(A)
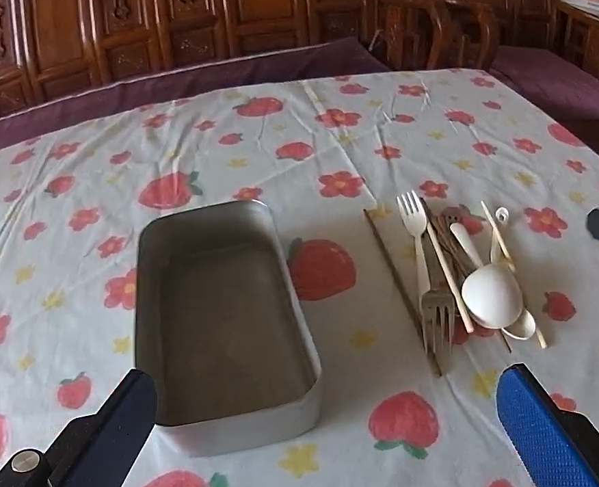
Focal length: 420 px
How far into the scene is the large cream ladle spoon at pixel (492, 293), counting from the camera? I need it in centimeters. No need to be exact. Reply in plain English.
The estimated depth of the large cream ladle spoon at pixel (492, 293) from the camera is 31 centimetres.
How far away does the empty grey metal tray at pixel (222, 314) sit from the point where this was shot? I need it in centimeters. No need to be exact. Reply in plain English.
The distance from the camera to the empty grey metal tray at pixel (222, 314) is 35 centimetres.
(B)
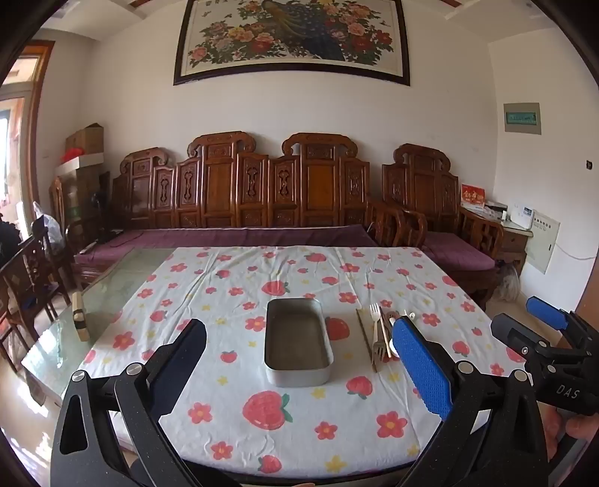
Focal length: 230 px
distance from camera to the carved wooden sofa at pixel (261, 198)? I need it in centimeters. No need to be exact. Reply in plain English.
The scene depth at the carved wooden sofa at pixel (261, 198) is 152 centimetres.
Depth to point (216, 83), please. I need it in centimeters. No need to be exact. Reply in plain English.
Seen from the camera, point (216, 83) lies at a depth of 126 centimetres.
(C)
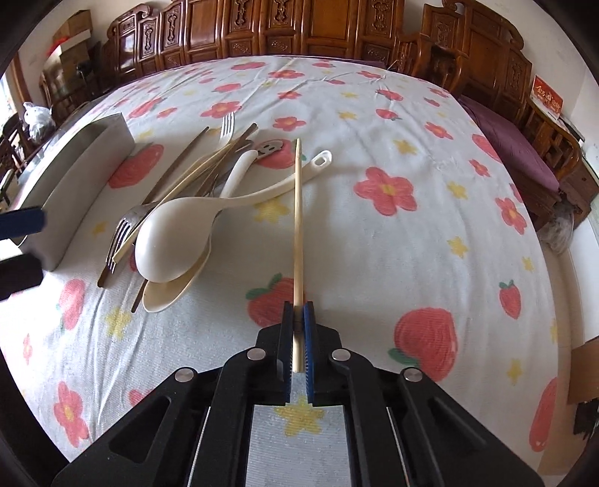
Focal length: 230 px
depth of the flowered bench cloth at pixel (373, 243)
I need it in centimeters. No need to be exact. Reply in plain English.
The range from the camera to the flowered bench cloth at pixel (373, 243) is 15 centimetres.
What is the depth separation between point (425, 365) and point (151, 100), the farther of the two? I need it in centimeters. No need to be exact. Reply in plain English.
The extra depth of point (151, 100) over point (425, 365) is 21 centimetres.
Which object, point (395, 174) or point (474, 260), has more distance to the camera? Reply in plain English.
Seen from the camera, of point (395, 174) and point (474, 260) the further one is point (395, 174).
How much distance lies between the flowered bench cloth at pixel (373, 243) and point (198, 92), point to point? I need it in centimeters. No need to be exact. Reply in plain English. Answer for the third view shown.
Straight-line distance, the flowered bench cloth at pixel (373, 243) to point (198, 92): 39 centimetres.
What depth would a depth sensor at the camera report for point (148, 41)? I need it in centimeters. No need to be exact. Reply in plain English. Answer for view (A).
The z-distance from the camera to point (148, 41) is 119 centimetres.
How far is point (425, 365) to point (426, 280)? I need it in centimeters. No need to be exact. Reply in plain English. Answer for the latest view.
A straight line from point (425, 365) to point (426, 280) would be 6 centimetres long.
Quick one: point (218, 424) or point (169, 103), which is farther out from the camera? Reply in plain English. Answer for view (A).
Comparing how far point (169, 103) and point (218, 424) are from the camera, the farther is point (169, 103).
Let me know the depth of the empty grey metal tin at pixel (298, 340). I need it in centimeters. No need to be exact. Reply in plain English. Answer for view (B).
The scene depth at the empty grey metal tin at pixel (298, 340) is 48 centimetres.
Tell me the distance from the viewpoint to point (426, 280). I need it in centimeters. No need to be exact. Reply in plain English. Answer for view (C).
The distance between the lens and point (426, 280) is 14 centimetres.
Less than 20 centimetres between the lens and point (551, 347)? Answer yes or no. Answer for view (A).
No.
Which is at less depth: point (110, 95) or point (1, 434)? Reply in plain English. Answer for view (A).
Looking at point (110, 95) and point (1, 434), what sits nearer the lens is point (1, 434).
